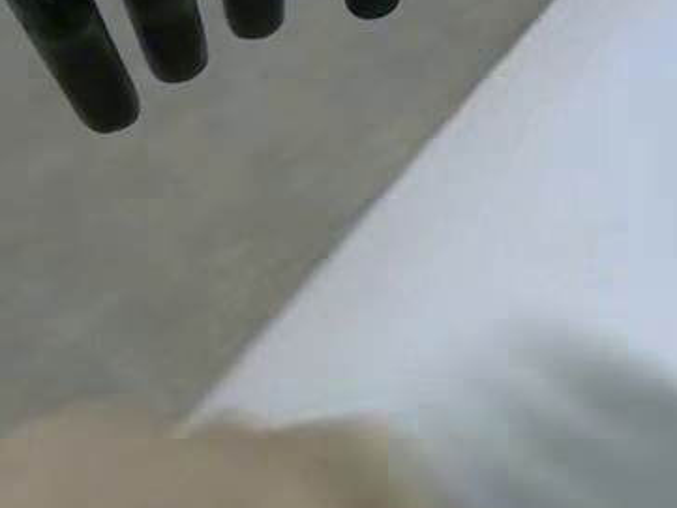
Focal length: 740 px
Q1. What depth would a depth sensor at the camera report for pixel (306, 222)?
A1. about 0.648 m

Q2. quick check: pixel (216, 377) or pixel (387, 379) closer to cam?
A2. pixel (387, 379)

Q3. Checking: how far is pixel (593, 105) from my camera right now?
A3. about 0.438 m

